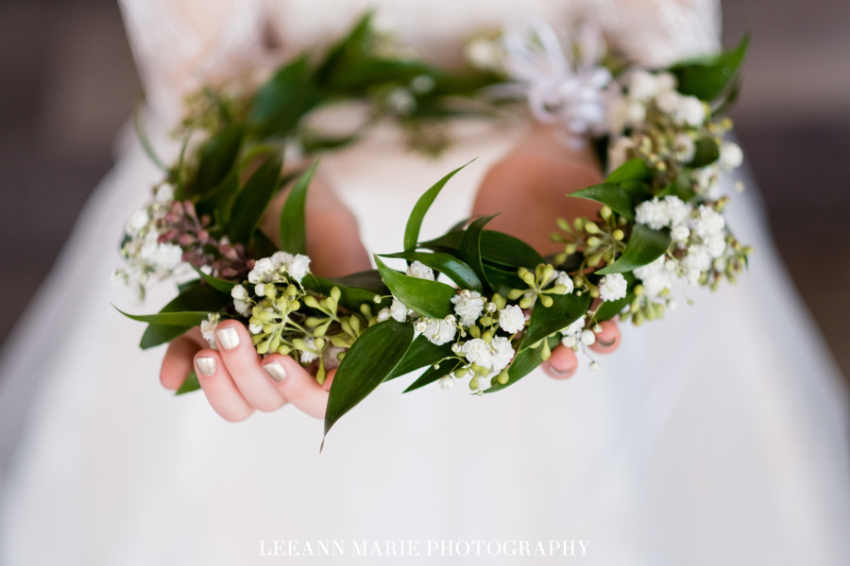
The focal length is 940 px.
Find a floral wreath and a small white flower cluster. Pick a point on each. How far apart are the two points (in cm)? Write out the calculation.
Floral wreath: at (468, 256), depth ≈ 36.2 cm
Small white flower cluster: at (147, 248), depth ≈ 37.9 cm
Offset in the image plane ≈ 12.9 cm
Depth offset = 37.9 − 36.2 = 1.7 cm
Distance = √(offset in the image plane² + depth offset²) = √(12.9² + 1.7²) = 13.0 cm
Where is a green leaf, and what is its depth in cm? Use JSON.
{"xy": [492, 248], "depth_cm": 36.9}
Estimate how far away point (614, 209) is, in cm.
37.8
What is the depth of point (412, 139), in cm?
56.5
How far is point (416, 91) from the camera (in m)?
0.559
